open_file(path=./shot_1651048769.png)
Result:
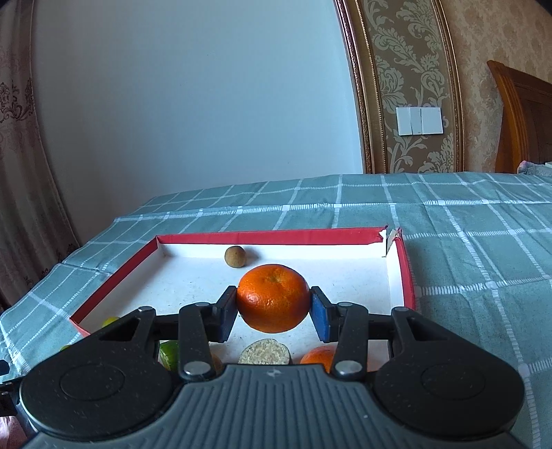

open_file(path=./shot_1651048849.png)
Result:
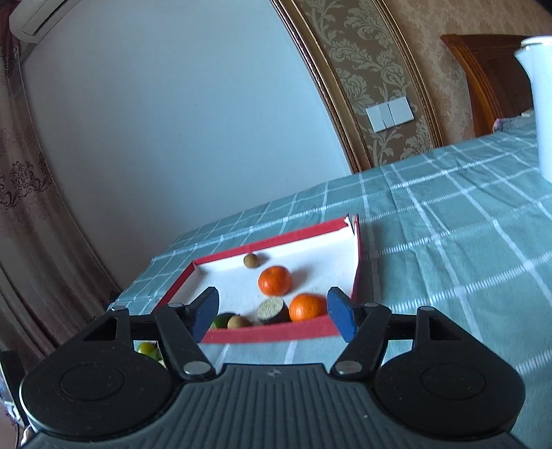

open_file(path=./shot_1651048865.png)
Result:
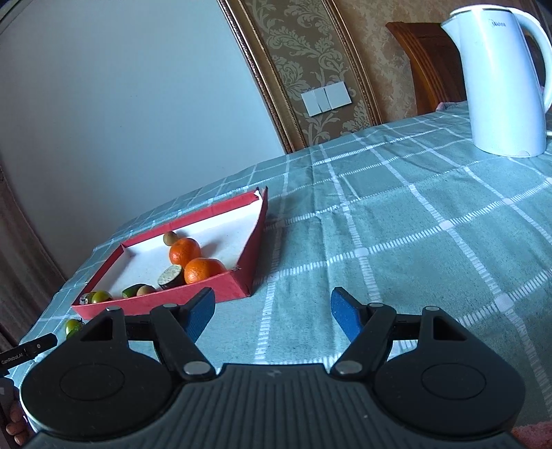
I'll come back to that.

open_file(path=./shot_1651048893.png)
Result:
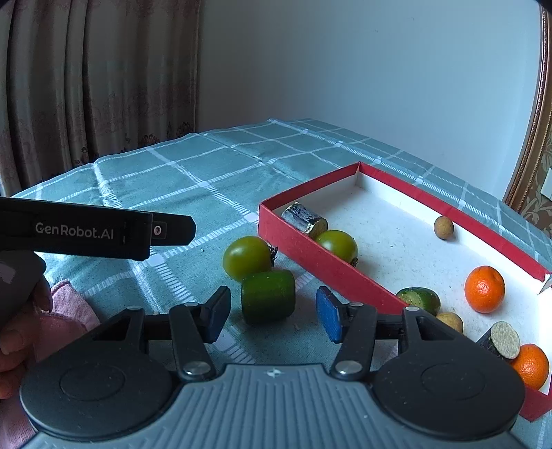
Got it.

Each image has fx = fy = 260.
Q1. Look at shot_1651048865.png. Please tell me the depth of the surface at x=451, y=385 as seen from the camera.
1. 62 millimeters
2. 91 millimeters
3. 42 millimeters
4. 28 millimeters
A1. 3

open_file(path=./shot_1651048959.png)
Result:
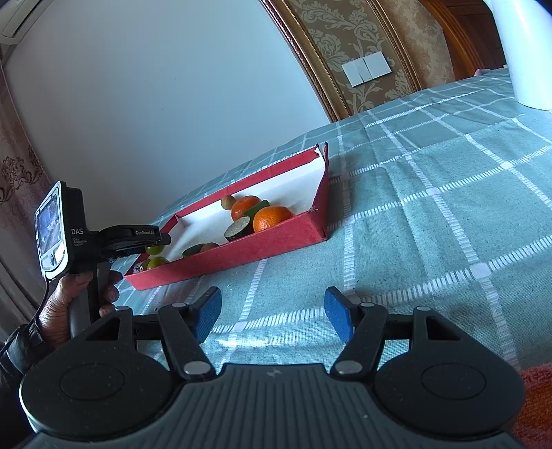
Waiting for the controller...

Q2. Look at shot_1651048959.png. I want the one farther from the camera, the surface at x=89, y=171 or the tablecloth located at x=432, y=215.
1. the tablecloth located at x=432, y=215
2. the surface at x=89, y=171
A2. 2

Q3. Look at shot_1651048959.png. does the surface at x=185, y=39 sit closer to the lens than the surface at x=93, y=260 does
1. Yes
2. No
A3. 2

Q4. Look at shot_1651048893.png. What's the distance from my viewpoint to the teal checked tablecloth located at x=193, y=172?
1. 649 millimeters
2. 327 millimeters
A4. 2

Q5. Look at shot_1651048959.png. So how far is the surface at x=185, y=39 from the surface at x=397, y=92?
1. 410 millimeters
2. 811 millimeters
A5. 2

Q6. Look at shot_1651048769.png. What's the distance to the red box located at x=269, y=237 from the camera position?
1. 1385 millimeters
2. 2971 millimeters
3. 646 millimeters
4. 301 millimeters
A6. 4

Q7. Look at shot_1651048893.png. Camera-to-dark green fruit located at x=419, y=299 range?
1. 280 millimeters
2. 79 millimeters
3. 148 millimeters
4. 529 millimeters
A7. 3

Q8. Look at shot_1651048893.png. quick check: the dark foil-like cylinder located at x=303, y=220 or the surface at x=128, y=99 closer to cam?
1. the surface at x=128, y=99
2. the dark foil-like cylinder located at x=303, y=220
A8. 2

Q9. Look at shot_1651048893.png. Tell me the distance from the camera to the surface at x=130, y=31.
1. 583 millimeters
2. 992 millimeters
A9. 1

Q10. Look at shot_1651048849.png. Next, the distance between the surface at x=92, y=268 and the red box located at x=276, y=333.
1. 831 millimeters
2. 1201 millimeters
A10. 2

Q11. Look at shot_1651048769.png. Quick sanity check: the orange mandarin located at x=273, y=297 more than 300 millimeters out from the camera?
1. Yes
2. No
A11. 2

